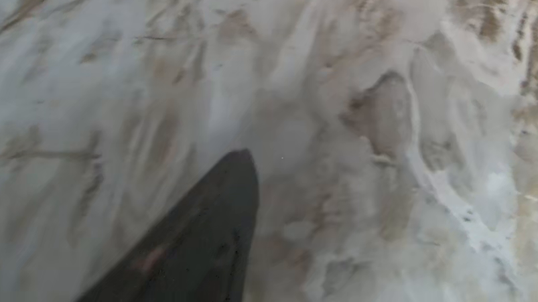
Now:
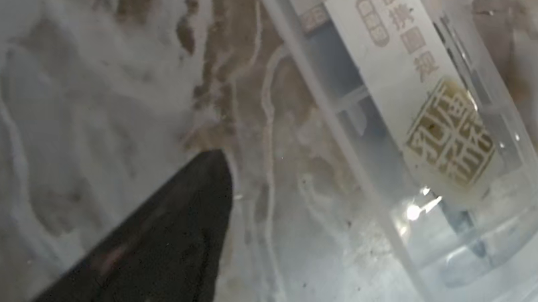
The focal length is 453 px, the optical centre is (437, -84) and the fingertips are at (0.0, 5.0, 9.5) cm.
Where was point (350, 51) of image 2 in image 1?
out of view
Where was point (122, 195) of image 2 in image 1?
[477, 147]
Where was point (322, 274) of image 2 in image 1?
out of view
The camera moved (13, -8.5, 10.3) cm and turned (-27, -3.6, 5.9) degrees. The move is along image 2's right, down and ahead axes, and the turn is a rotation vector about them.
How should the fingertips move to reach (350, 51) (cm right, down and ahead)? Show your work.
In image 1: out of view, so can't triangulate
Depth ~ 11.5 cm
Right of the camera ~ -2.2 cm
Down from the camera ~ 3.2 cm
Offset = (right, down, depth) - fingertips = (-2.2, 3.2, 11.5) - (0.0, 5.0, 9.5) = (-2.2, -1.8, 2.0) cm
Is that point where the fingertips would close? no
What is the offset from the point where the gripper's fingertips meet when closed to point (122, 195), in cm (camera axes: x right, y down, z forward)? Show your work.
In image 1: (477, 147)
Lens distortion: small
Without the rotation = (477, 147) rotated by (27, 3.6, -5.9) degrees = (511, -89)
Parallax in x = 511 - 122 = 389 px
Pixels from centre = 511 - 437 = 74 px
Depth = (focal length * move right - pixels from centre * move ahead) / parallax = (453 * 13 - 74 * 10.3) / 389 = (5889 - 762.2) / 389 = 5126.8 / 389 = 13.2 cm
Right of the camera ~ -9.2 cm
Down from the camera ~ 7.6 cm
Offset = (right, down, depth) - fingertips = (-9.2, 7.6, 13.2) - (0.0, 5.0, 9.5) = (-9.2, 2.6, 3.7) cm
Is that point where the fingertips would close? no
